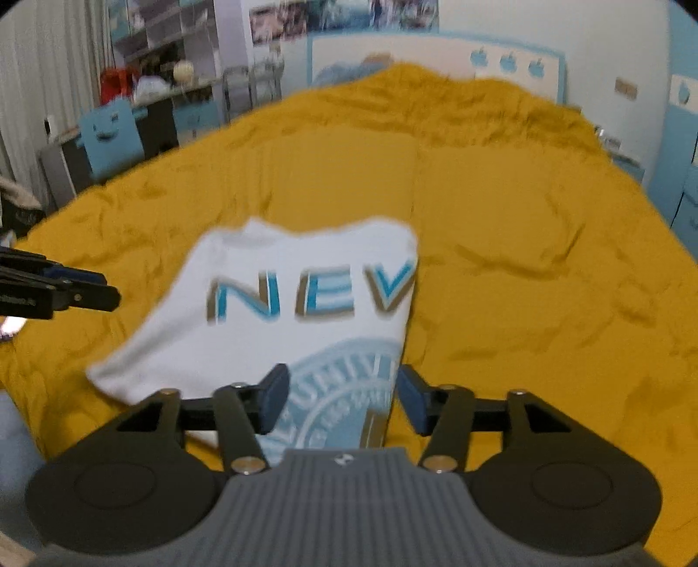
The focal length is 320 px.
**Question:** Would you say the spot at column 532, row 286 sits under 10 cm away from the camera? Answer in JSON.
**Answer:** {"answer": false}

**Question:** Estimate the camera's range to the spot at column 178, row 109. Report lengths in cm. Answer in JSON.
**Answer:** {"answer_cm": 174.4}

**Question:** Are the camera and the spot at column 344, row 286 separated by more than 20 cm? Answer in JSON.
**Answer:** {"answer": true}

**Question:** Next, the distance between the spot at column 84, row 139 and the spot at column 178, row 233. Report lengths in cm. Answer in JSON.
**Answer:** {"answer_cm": 165.6}

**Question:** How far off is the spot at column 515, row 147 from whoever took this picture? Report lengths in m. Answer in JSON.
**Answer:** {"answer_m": 0.813}

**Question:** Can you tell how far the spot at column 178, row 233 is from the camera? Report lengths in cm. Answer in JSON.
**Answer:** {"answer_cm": 49.3}

